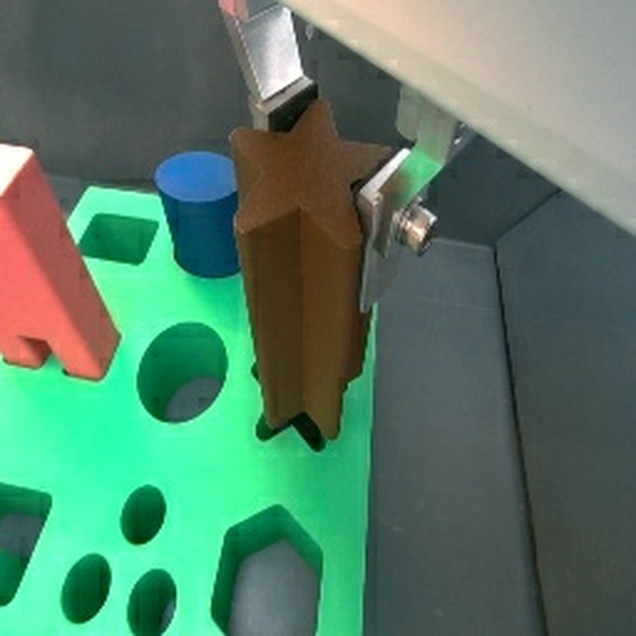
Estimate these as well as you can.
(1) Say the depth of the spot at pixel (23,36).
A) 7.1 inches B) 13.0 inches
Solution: B)
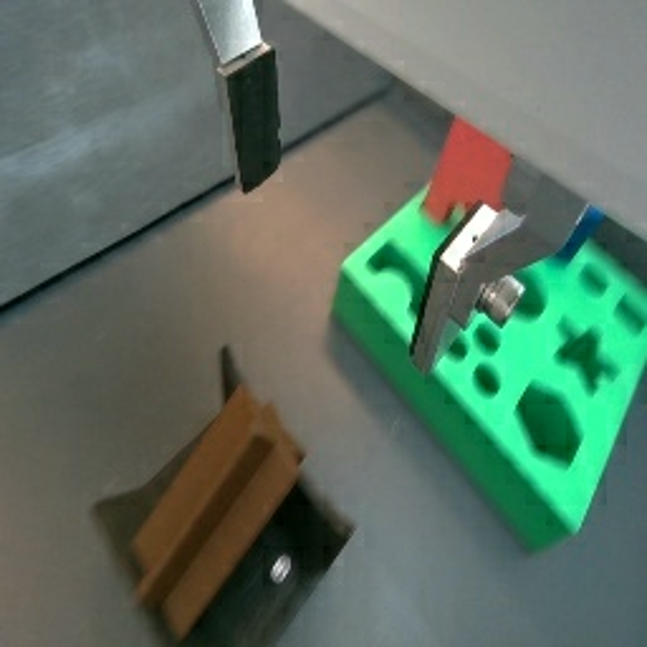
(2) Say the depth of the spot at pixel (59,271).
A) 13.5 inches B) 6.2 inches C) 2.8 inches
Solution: A)
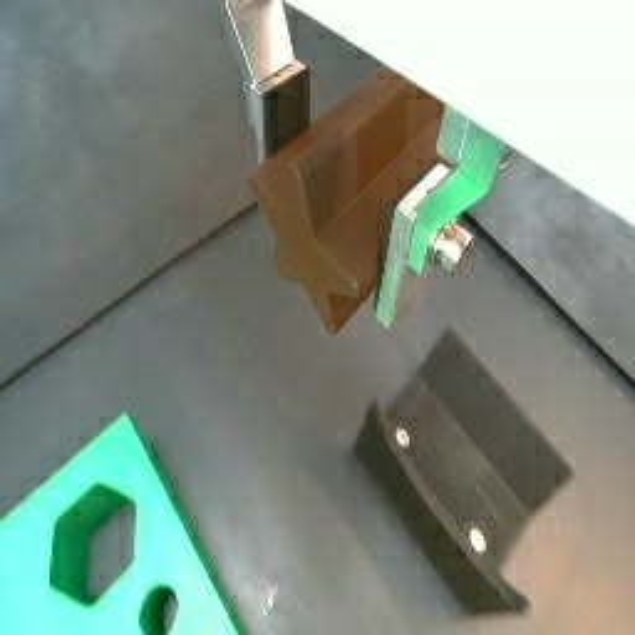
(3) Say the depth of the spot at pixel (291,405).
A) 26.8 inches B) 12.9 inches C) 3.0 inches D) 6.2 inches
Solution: B)
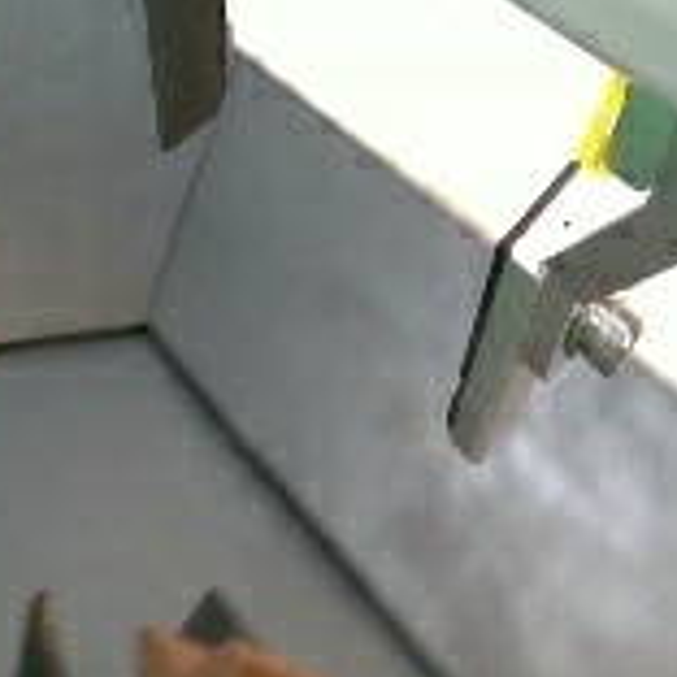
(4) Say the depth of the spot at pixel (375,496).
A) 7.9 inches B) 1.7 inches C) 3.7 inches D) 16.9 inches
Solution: D)
